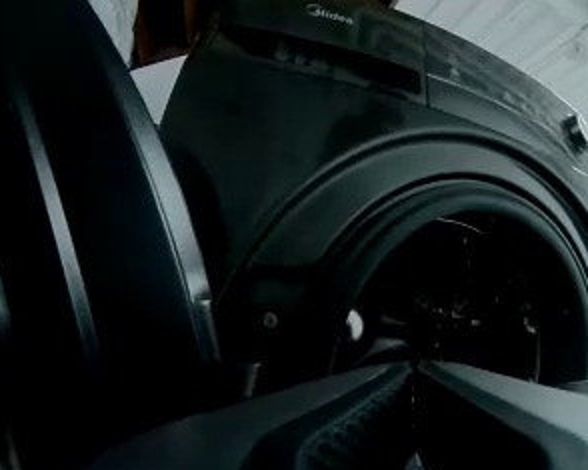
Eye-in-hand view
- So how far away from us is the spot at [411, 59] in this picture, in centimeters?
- It's roughly 24.9 centimeters from the lens.
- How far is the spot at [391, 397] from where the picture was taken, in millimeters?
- 91 millimeters or so.
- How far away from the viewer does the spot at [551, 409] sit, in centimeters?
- It's about 5.3 centimeters away.
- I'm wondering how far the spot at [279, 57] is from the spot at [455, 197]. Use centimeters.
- About 19.4 centimeters.
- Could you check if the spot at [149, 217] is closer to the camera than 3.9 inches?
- No
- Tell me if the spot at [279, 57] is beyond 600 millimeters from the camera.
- No
